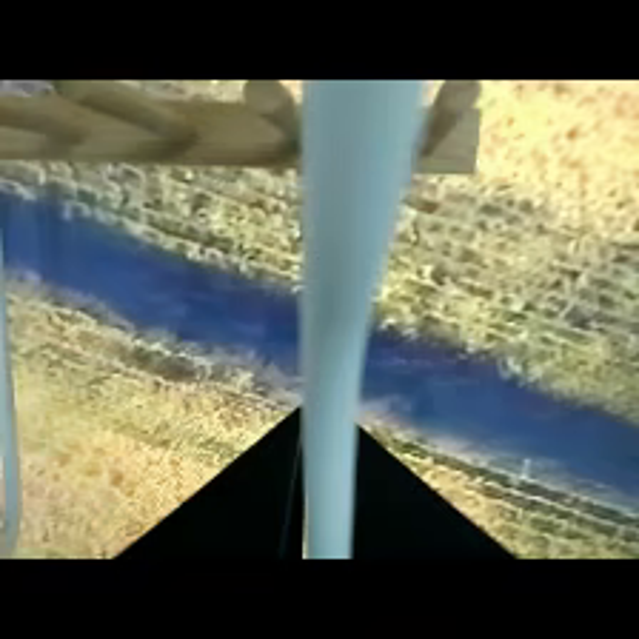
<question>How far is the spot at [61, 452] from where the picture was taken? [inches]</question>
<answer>10.7</answer>
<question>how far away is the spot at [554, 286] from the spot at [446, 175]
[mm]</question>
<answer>53</answer>
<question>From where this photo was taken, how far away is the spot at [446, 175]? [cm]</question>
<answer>23.0</answer>
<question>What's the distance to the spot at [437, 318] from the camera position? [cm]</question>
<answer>23.9</answer>
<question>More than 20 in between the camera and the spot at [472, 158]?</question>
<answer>No</answer>
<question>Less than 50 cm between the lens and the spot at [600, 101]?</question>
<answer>Yes</answer>
